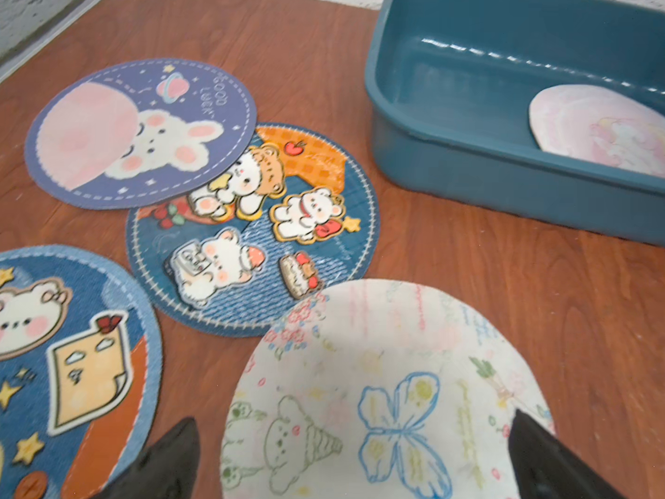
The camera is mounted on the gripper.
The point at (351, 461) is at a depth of 16.5cm.
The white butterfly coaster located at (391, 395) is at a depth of 18.0cm.
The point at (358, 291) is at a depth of 20.9cm.
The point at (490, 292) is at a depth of 21.2cm.
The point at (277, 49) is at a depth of 34.7cm.
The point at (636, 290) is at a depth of 21.4cm.
